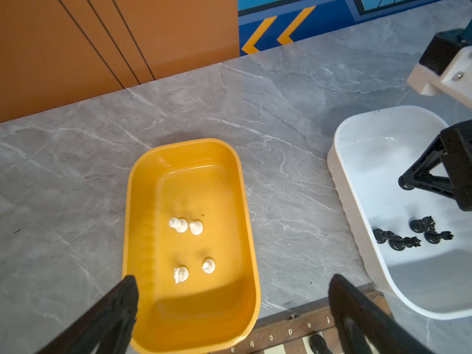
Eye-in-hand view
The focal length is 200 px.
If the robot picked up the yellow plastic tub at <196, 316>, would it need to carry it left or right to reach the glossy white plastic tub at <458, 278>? Right.
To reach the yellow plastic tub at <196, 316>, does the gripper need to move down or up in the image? Down.
